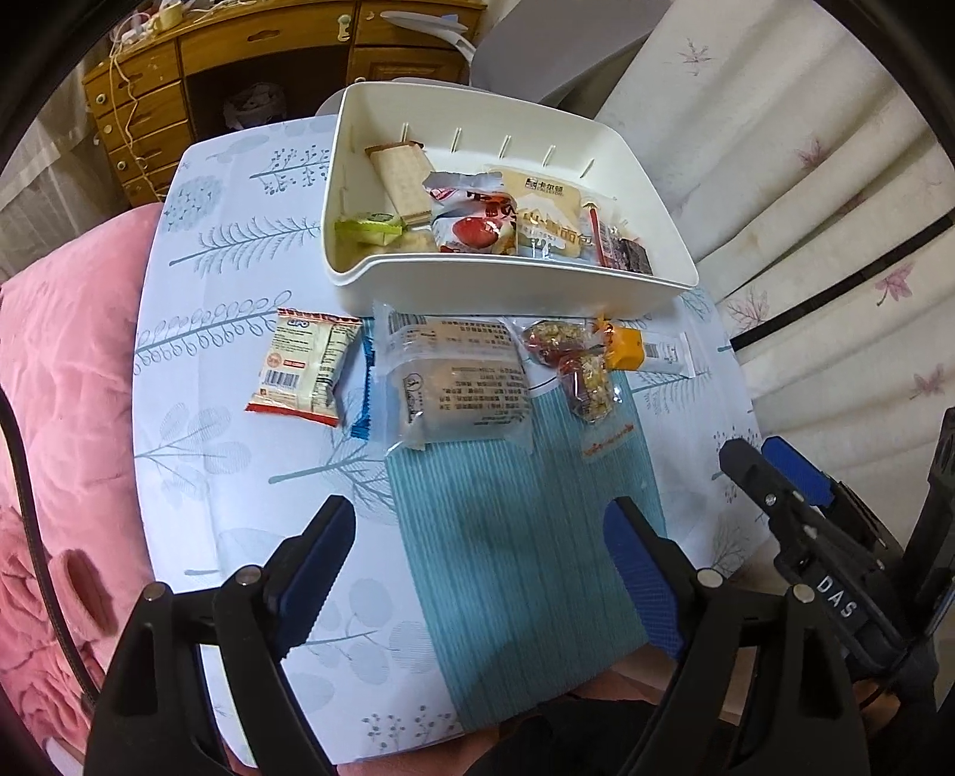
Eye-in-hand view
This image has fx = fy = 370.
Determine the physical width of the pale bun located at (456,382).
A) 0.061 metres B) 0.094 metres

B) 0.094 metres

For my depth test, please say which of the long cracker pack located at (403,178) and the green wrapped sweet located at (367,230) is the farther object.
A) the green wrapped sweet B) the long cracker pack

B) the long cracker pack

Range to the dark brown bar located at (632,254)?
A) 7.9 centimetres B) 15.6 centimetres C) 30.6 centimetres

C) 30.6 centimetres

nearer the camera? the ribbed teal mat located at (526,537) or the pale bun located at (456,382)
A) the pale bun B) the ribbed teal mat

A) the pale bun

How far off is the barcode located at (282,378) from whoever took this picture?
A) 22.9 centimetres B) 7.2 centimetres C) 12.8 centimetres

A) 22.9 centimetres

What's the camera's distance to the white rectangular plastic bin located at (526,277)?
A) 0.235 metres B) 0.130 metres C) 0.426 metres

A) 0.235 metres

